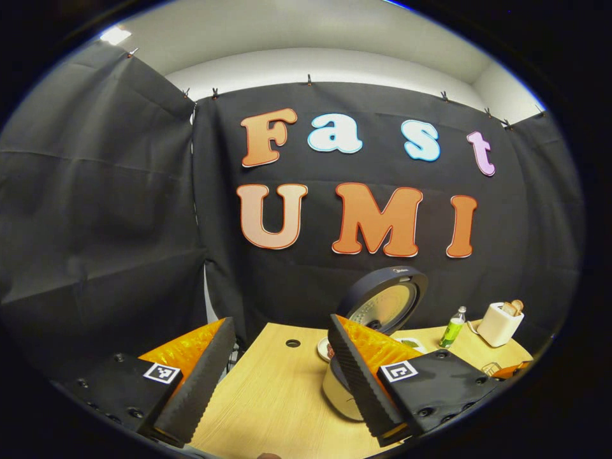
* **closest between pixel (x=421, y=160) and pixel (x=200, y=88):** Pixel (x=421, y=160)
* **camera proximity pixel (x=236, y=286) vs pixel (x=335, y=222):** Pixel (x=335, y=222)
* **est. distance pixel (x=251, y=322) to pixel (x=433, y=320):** 95 centimeters
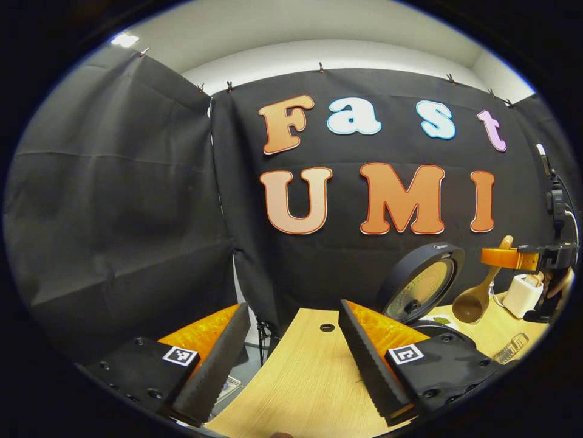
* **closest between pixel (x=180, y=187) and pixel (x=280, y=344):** Pixel (x=280, y=344)
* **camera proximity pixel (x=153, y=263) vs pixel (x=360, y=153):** Pixel (x=153, y=263)
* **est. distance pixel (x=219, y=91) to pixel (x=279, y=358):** 149 centimeters
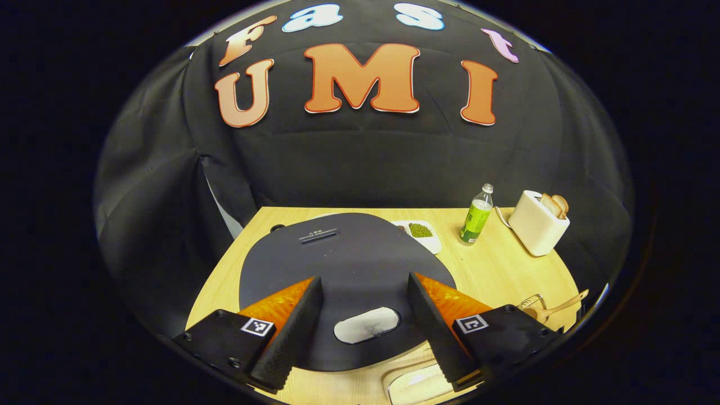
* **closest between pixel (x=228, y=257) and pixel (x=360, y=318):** Pixel (x=360, y=318)
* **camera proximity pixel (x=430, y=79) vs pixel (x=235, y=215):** Pixel (x=430, y=79)
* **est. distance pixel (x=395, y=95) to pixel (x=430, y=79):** 14 centimeters
